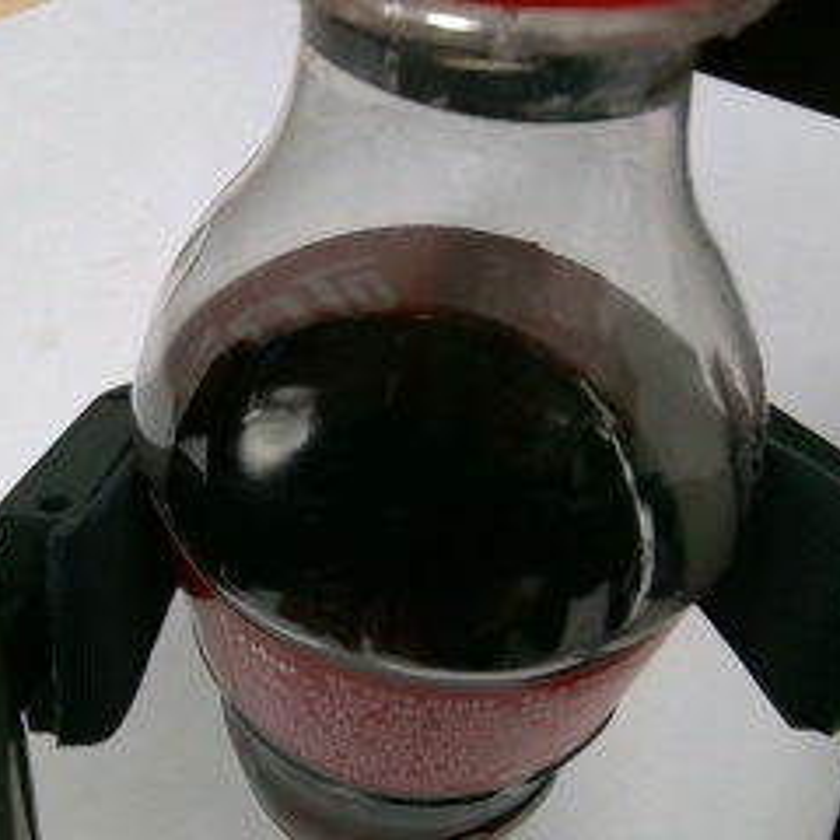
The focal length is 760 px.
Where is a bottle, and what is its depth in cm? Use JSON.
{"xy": [453, 390], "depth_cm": 6.7}
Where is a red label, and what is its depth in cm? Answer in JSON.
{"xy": [421, 740], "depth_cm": 7.9}
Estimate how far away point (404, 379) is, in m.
0.07
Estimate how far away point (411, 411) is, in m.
0.07
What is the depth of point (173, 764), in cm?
18.6
